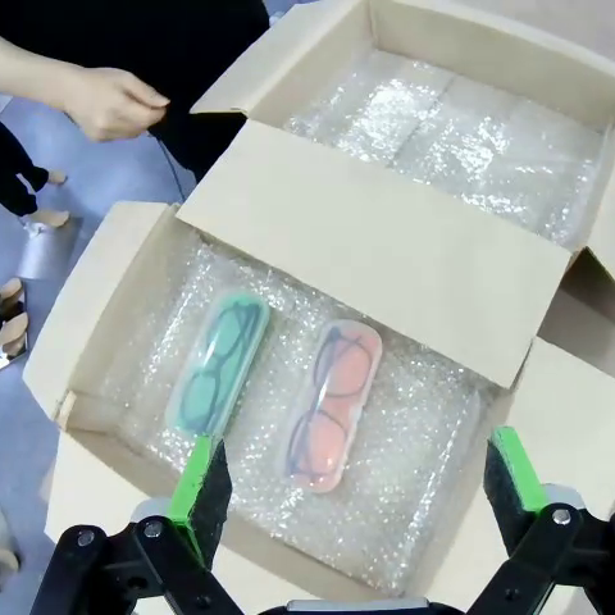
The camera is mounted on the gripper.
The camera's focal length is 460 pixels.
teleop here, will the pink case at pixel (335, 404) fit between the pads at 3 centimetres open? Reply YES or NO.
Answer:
NO.
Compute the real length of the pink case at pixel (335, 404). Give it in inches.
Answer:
Probably 6.7 inches.
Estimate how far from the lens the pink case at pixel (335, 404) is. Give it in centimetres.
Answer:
Roughly 44.7 centimetres from the viewpoint.
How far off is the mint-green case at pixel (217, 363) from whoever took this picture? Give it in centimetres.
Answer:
It's 44.8 centimetres away.
